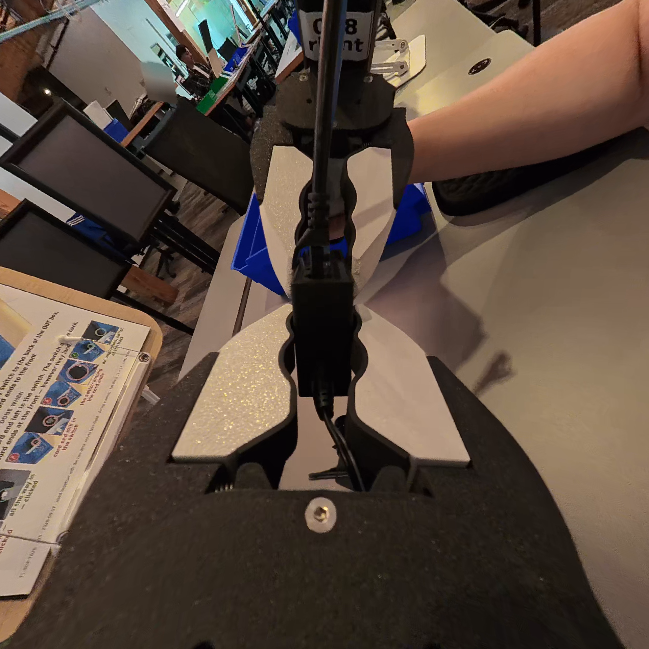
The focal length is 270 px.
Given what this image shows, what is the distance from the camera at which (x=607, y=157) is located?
0.274m

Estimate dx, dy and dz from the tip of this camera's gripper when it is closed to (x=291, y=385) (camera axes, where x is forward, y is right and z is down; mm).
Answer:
(-63, -9, 26)

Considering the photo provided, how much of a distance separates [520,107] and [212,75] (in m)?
5.305

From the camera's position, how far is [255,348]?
9.6 centimetres

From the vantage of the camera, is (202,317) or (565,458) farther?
(202,317)

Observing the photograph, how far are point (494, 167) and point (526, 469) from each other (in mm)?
323

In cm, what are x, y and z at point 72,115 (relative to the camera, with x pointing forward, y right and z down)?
(72.0, -66.5, -55.4)

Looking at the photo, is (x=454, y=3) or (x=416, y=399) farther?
(x=454, y=3)

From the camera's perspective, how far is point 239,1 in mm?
4793

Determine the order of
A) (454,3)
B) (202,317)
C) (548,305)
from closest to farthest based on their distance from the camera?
(548,305) < (202,317) < (454,3)

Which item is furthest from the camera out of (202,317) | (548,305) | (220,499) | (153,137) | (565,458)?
(153,137)

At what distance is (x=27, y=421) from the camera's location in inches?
11.35

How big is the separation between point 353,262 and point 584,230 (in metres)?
0.260

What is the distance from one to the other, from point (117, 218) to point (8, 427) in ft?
2.290

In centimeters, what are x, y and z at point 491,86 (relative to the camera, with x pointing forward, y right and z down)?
(25.1, 15.4, -22.0)

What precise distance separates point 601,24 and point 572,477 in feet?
1.167

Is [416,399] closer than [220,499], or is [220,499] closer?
[220,499]

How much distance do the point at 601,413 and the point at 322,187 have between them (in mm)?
247

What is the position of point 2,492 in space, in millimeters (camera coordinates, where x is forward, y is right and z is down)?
(259, -306, 159)

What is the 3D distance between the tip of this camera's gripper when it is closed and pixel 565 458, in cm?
20.4

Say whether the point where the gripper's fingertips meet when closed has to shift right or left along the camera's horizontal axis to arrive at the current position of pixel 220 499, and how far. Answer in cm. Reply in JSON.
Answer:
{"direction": "left", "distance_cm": 1.9}

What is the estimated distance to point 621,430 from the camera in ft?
0.599

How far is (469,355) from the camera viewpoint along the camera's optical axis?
262mm

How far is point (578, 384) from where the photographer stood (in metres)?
0.206

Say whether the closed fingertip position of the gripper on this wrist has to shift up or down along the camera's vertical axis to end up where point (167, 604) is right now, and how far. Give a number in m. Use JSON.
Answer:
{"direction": "down", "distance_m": 0.048}

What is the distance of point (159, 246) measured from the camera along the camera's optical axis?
12.371 ft

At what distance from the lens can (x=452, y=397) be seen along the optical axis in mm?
79
